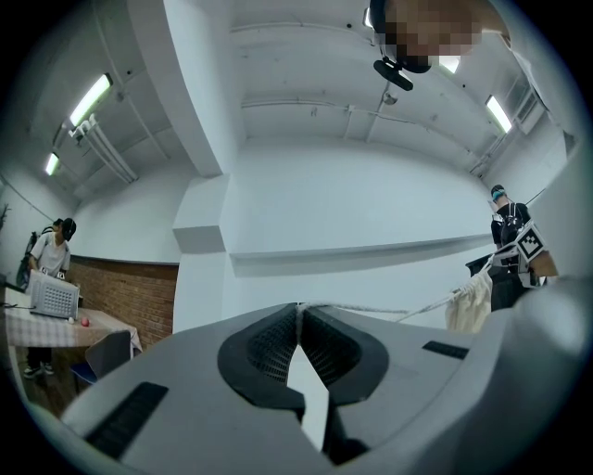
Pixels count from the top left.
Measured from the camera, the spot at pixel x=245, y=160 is 149 centimeters away.
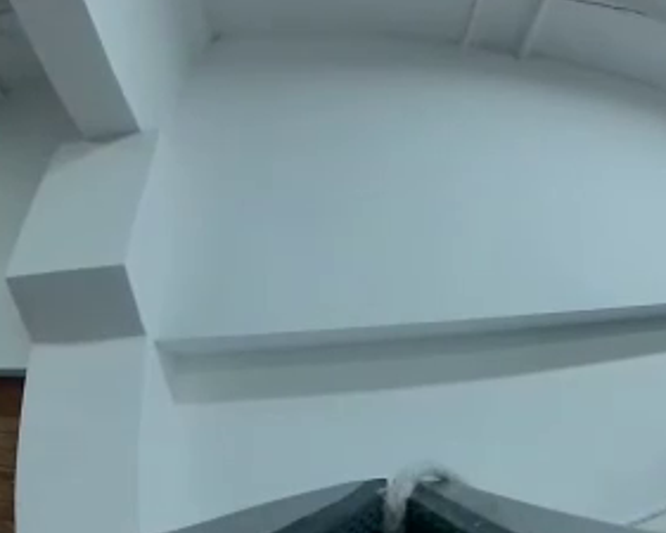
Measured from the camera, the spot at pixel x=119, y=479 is 77 centimeters away.
